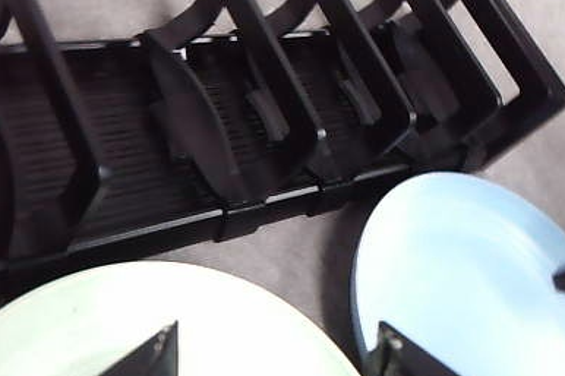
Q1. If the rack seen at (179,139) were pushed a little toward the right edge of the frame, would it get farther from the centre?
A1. No.

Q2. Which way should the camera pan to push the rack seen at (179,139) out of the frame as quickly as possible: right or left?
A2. Right.

